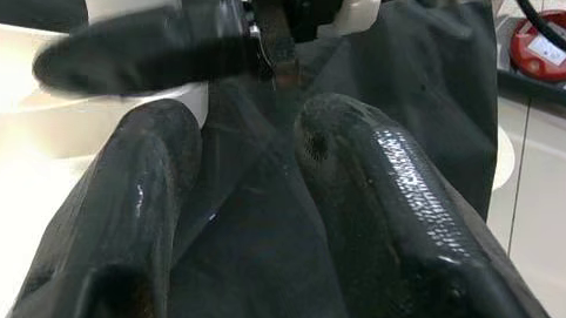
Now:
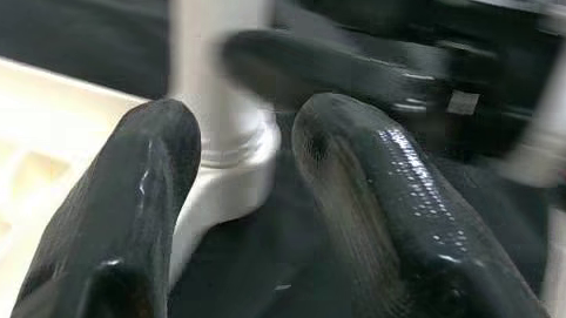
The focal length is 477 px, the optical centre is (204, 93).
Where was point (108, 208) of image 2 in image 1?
on the gripper
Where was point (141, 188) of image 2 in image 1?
on the gripper
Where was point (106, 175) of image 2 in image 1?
on the gripper
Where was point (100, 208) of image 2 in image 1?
on the gripper
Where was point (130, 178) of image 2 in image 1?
on the gripper
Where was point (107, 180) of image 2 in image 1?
on the gripper
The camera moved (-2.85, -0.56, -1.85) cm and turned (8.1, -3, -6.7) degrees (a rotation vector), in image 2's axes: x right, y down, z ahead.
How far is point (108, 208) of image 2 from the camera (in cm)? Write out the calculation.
Match in image 1: it moves with the camera, so can't triangulate
Depth: about 6.2 cm
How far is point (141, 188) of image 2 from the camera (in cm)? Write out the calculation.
Match in image 1: it moves with the camera, so can't triangulate
Depth: about 6.5 cm
